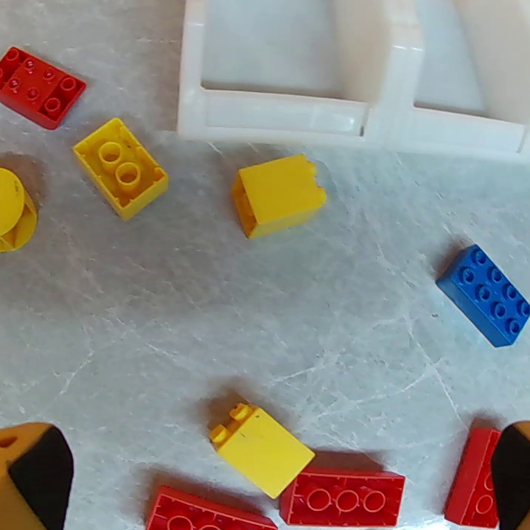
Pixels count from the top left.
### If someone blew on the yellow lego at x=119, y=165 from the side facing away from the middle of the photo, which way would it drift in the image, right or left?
right

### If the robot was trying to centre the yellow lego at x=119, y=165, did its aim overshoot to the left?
no

